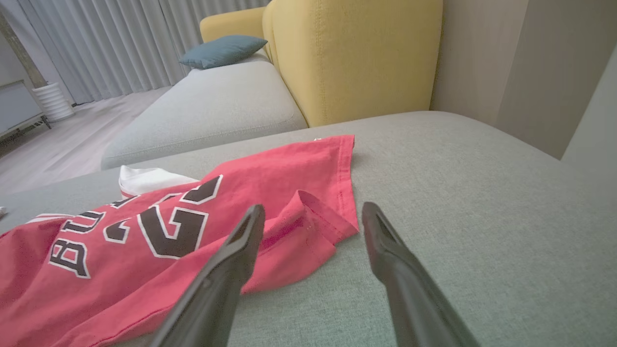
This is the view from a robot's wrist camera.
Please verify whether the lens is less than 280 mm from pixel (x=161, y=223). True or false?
true
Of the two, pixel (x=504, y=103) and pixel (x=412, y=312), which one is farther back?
pixel (x=504, y=103)
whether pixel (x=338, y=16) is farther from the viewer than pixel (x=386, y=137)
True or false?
true
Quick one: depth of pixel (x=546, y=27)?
~405 mm
